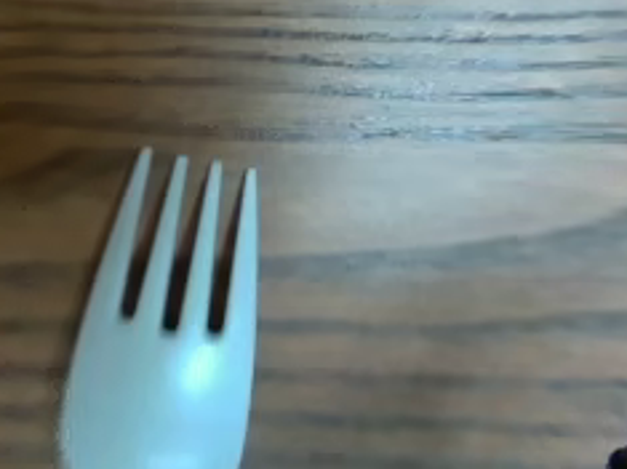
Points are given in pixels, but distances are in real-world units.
The distance separating the spot at (401, 203) and the spot at (246, 401) is roughly 3.7 cm.
Relative to the camera, the spot at (246, 401) sits at a depth of 12.7 cm.
The distance of the spot at (377, 251) from the spot at (484, 331) is about 2.0 cm.
A straight line from the spot at (566, 227) to the spot at (548, 78) would be 2.2 cm long.
Measured from the camera, the spot at (548, 78) is 13.2 cm away.
The z-distance from the camera to the spot at (476, 291) is 13.6 cm.
Relative to the camera, the spot at (484, 331) sits at a depth of 13.7 cm.
